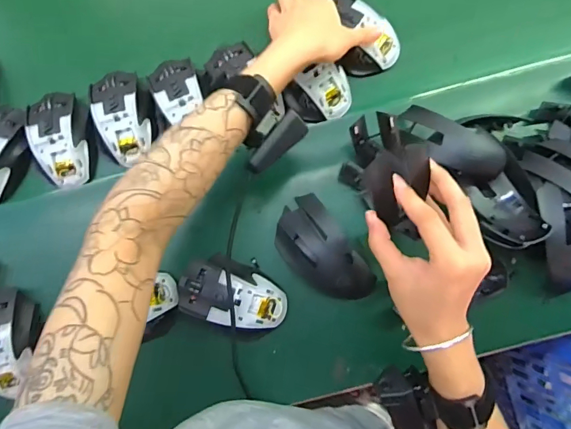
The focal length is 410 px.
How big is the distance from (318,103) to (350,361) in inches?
11.50

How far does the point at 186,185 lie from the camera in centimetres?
33.9

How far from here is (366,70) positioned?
52.7 cm

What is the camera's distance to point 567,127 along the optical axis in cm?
47.7

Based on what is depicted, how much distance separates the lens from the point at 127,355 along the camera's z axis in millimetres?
281

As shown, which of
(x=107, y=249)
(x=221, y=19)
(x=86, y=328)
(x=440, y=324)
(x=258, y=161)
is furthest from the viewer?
(x=221, y=19)

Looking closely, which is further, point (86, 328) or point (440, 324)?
point (440, 324)

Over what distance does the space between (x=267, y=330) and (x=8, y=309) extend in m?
0.283

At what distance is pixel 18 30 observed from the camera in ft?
1.959

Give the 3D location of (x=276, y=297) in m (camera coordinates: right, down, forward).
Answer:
(-0.011, 0.089, 0.447)

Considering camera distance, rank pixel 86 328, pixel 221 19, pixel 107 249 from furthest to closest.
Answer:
1. pixel 221 19
2. pixel 107 249
3. pixel 86 328

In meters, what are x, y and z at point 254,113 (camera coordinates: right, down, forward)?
(-0.028, -0.090, 0.369)

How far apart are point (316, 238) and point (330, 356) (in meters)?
0.130

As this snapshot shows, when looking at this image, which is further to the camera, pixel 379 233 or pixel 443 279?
pixel 379 233

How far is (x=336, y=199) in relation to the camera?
472 mm

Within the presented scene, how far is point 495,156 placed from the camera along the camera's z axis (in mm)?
439

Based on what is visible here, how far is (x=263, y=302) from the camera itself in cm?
44.0

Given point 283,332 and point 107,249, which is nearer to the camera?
point 107,249

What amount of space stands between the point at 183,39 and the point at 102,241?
0.528m

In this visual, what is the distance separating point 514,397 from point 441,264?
495 millimetres

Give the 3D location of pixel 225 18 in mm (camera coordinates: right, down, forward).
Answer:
(-102, -334, 703)

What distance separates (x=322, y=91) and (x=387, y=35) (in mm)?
105

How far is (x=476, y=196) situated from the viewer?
45.3cm
